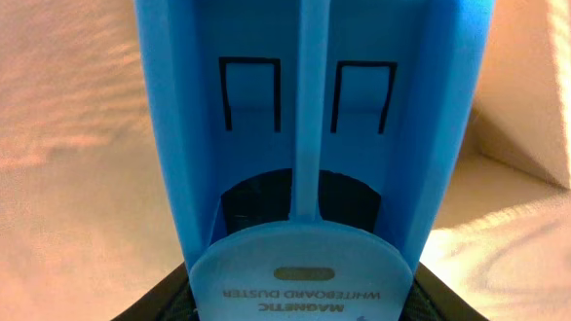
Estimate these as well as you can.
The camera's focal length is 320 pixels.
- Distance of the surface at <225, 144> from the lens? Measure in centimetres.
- ~6.9cm.
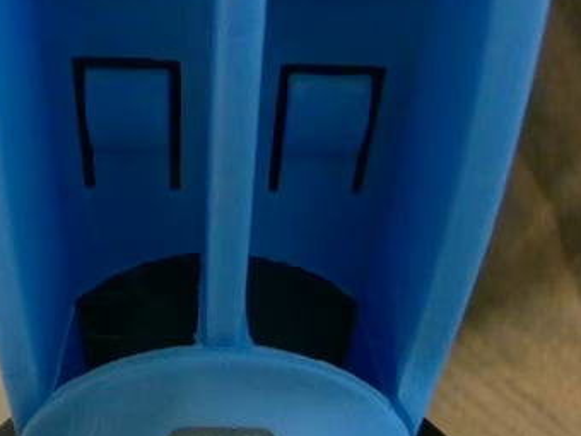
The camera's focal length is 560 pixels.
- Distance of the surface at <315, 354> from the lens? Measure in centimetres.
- ~7.5cm.
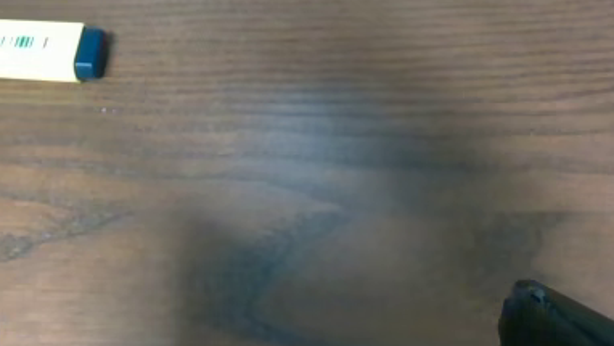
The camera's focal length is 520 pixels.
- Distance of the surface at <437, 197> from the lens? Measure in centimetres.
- ~20.1cm.
